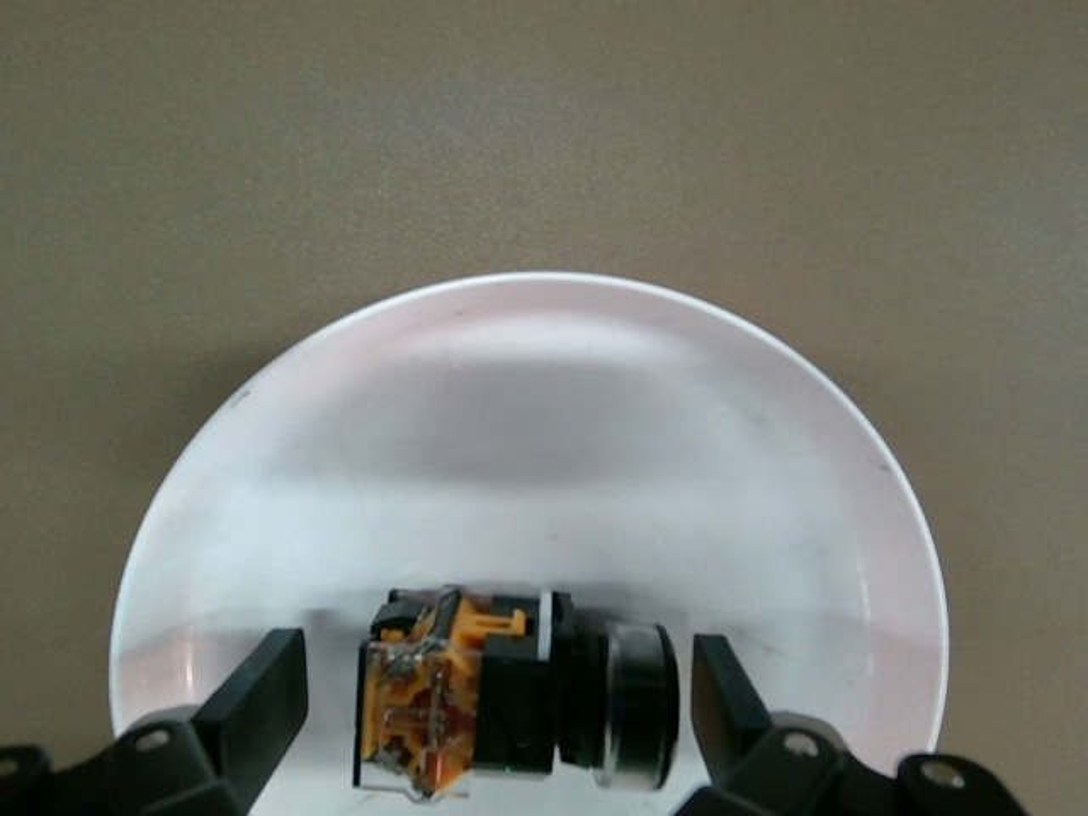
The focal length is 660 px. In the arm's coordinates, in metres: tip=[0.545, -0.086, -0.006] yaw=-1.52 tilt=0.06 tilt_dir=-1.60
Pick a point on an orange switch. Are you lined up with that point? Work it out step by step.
Orange switch: pixel (510, 706)
Where the gripper would land: (504, 650)
Gap right in the picture ≈ 0.002 m
Gap up in the picture ≈ 0.003 m
Picture right, in the arm's axes = (cos(yaw), sin(yaw)) = (cos(-1.52), sin(-1.52)) = (0.051, -0.999)
Picture up, in the arm's axes = (-sin(yaw), cos(yaw)) = (0.999, 0.051)
Move = gap right × picture right + gap up × picture up = 0.002 × (0.051, -0.999) + 0.003 × (0.999, 0.051) = (0.003, -0.002) m
Target = tip + move = (0.545, -0.086) + (0.003, -0.002) = (0.548, -0.088) m
Distance to move = √(0.003² + (-0.002)²) = 0.004 m
Lined up (within 0.02 m)? 0.004 < 0.02, so yes
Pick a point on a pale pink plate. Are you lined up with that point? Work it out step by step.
Pale pink plate: pixel (544, 442)
Where the gripper would land: (504, 650)
Gap right in the picture ≈ 0.011 m
Gap up in the picture ≈ 0.054 m
Picture right, in the arm's axes = (cos(yaw), sin(yaw)) = (cos(-1.52), sin(-1.52)) = (0.051, -0.999)
Picture up, in the arm's axes = (-sin(yaw), cos(yaw)) = (0.999, 0.051)
Move = gap right × picture right + gap up × picture up = 0.011 × (0.051, -0.999) + 0.054 × (0.999, 0.051) = (0.055, -0.008) m
Target = tip + move = (0.545, -0.086) + (0.055, -0.008) = (0.600, -0.094) m
Distance to move = √(0.055² + (-0.008)²) = 0.056 m
Lined up (within 0.02 m)? 0.056 ≥ 0.02, so no
